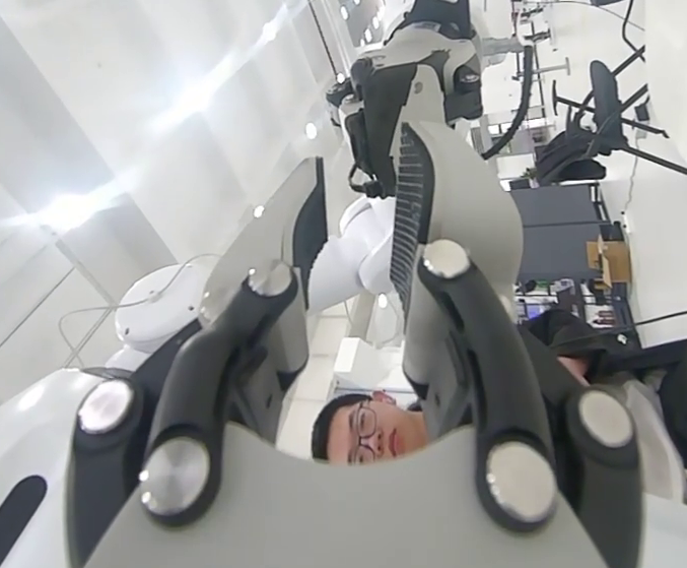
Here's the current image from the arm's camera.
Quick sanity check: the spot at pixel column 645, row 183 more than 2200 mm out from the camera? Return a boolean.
true

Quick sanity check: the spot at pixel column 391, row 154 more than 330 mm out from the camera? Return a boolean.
false

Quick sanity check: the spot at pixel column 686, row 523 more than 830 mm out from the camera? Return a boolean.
false

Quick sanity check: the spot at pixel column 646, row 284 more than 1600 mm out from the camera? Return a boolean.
true

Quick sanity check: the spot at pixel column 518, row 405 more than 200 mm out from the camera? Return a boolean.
false

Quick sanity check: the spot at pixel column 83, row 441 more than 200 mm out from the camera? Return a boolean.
false

